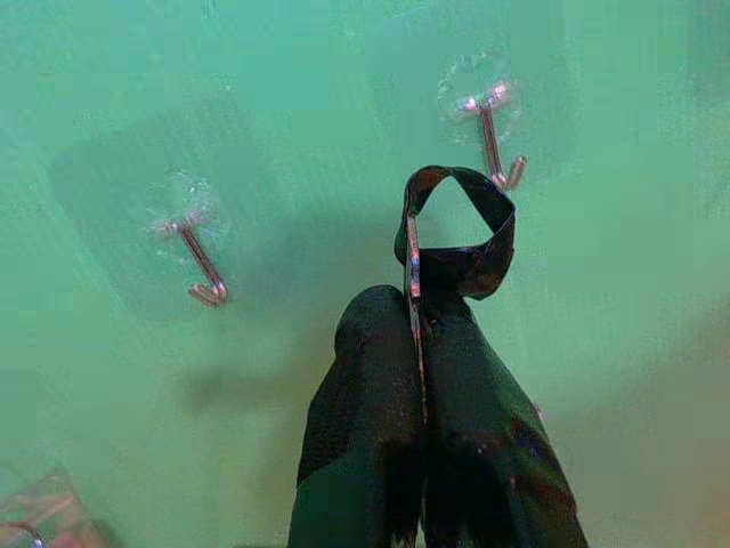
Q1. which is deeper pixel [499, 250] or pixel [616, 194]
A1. pixel [616, 194]

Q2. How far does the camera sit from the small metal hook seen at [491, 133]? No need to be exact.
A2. 136 mm

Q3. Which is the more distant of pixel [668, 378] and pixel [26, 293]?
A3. pixel [668, 378]

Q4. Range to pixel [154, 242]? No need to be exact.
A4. 132 mm

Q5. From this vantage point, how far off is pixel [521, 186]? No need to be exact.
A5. 144 mm

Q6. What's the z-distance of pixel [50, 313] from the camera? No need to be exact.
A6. 134 mm

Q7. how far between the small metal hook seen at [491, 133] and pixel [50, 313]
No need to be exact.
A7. 138 mm

